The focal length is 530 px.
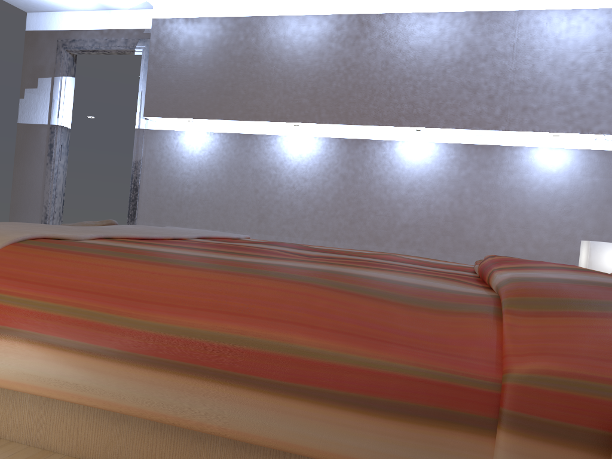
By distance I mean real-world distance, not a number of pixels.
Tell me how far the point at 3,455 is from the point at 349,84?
335 centimetres

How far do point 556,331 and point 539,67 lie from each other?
3.16 meters

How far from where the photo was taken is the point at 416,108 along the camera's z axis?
3.84m

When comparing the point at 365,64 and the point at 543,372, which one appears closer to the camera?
the point at 543,372

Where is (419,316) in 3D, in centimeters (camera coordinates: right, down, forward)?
(24, 18, 110)

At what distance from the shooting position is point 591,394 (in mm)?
883

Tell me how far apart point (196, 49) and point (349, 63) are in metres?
1.30

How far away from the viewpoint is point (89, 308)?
121cm

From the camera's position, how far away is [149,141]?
186 inches

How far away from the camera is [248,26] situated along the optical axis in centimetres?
422

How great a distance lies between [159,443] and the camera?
1.21m

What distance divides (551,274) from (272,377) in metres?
0.69

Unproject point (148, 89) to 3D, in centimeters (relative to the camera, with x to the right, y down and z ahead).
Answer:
(-133, -118, 448)

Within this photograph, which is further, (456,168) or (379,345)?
(456,168)

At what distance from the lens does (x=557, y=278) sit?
3.78 feet

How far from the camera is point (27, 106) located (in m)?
5.11

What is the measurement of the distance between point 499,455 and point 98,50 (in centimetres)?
501

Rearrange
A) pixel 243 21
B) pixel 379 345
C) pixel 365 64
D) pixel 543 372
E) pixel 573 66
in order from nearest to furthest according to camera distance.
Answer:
pixel 543 372
pixel 379 345
pixel 573 66
pixel 365 64
pixel 243 21

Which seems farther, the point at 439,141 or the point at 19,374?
the point at 439,141

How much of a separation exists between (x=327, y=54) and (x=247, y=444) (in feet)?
11.2

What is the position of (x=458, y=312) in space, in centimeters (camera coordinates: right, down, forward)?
(31, 17, 110)

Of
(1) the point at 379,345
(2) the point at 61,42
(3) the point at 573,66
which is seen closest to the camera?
(1) the point at 379,345

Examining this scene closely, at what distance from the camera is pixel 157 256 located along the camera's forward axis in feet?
4.55
